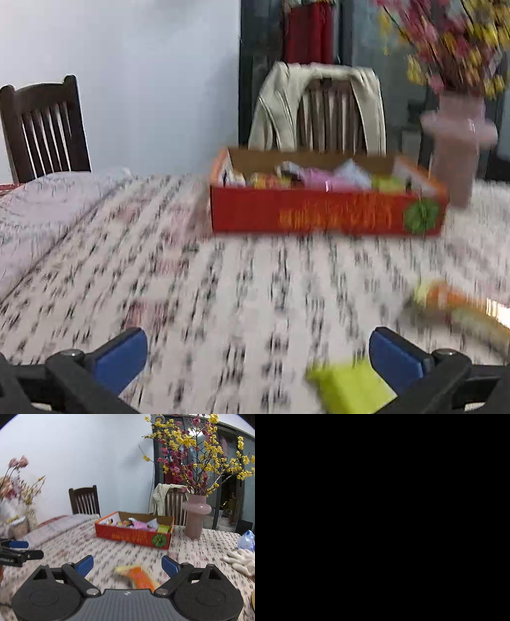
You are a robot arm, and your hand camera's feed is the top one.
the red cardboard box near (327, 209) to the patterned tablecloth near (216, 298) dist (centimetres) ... 19.0
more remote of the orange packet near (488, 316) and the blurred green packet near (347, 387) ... orange packet
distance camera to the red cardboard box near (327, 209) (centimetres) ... 45.6
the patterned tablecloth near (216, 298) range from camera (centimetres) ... 34.3
